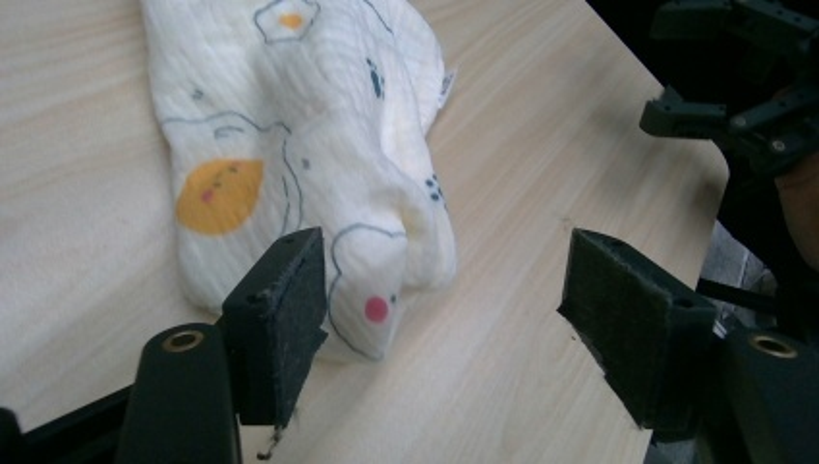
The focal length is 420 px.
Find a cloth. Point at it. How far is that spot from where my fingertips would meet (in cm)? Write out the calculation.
Where the fingertips would meet: at (445, 260), depth ≈ 11.4 cm
Cloth: at (296, 82), depth ≈ 15.2 cm
Forward = object depth − fingertip depth = 15.2 − 11.4 = 3.8 cm
Right of the fingertips ≈ -5.1 cm
Down from the fingertips ≈ -6.2 cm
Straight-line distance = √(forward² + right² + down²) = √(3.8² + (-5.1)² + (-6.2)²) = 8.9 cm
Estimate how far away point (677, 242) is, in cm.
30.1
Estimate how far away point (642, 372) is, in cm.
7.4
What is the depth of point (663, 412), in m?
0.07
